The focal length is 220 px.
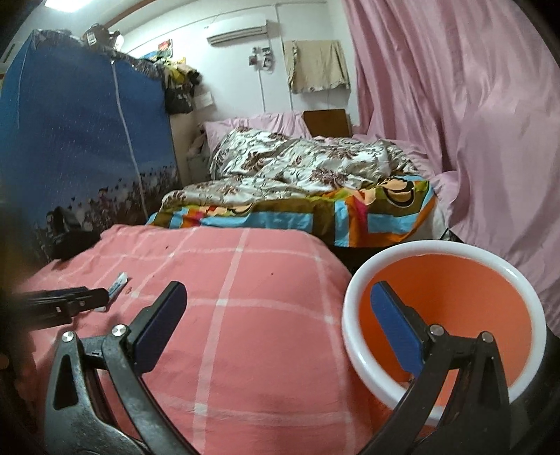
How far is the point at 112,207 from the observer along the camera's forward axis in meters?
0.974

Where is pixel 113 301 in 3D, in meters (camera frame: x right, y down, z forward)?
(-0.186, 0.090, 0.183)

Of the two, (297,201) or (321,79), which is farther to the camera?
(321,79)

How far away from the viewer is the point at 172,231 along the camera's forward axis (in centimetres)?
39.1

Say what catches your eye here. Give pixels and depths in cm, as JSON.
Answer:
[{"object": "checked cloth", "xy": [245, 315], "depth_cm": 17.4}, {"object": "wrapper", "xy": [118, 282], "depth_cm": 21.4}]

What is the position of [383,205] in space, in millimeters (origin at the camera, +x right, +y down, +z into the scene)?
(344, -55, 623)

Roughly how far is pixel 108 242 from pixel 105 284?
0.194m

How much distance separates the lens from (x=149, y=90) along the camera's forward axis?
136.3cm

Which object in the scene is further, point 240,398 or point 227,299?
point 227,299

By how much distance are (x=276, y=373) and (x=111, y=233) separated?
473mm

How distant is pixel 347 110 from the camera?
2.347 meters

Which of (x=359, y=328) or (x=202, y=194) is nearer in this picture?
(x=359, y=328)

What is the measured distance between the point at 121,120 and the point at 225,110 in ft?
5.364

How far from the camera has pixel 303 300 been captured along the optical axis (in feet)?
0.660

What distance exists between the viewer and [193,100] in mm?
2343

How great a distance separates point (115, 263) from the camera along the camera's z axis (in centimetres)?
28.2

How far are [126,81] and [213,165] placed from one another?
1.013m

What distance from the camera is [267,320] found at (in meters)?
0.172
